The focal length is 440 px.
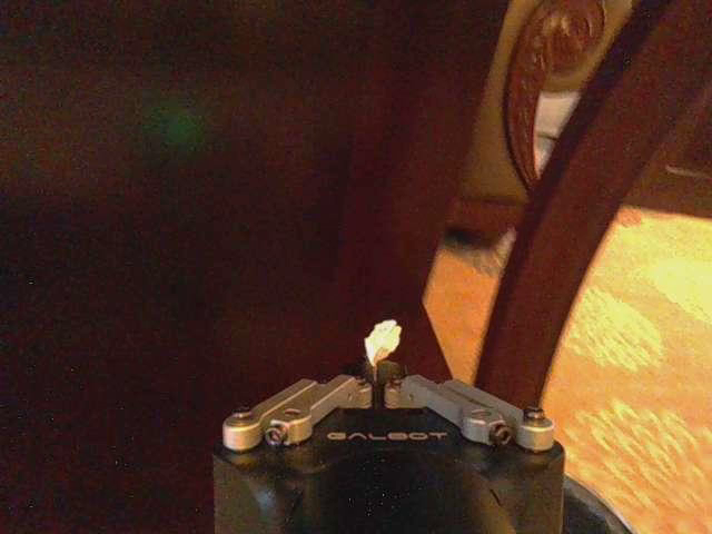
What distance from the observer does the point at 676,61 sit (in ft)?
0.972

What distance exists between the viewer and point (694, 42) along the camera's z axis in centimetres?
28.9

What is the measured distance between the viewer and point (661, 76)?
0.302m

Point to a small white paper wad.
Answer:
(383,337)

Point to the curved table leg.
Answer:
(557,235)
